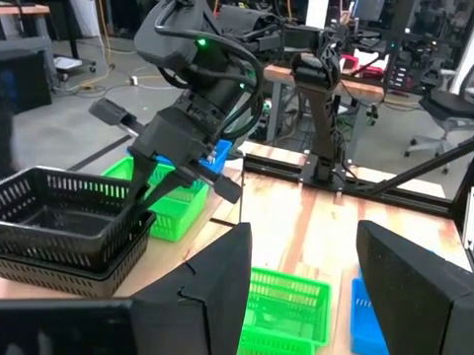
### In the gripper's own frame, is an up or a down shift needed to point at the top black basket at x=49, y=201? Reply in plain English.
In gripper coordinates, the vertical direction toward the top black basket at x=49, y=201 is down.

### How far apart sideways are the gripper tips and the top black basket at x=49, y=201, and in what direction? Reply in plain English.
For the top black basket at x=49, y=201: 11.9 in left.

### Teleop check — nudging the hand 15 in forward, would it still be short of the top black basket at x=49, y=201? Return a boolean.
false

